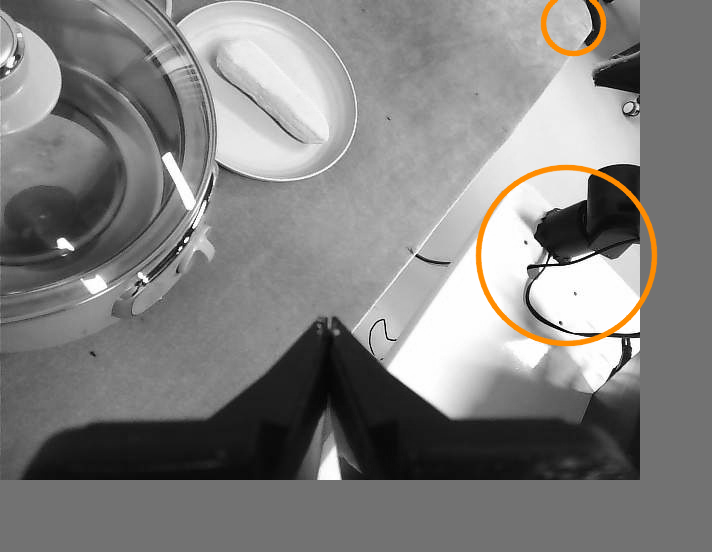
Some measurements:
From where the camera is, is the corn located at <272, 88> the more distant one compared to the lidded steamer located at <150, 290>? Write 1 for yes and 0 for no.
1
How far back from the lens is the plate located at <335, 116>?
493 mm.
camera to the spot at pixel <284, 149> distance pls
462 mm.
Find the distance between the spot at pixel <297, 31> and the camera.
496 mm.
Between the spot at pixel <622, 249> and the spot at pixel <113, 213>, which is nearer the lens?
The spot at pixel <113, 213>.
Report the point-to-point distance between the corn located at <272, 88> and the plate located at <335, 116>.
82 mm.
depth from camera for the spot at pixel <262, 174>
441 mm.
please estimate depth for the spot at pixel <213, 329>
392 mm.
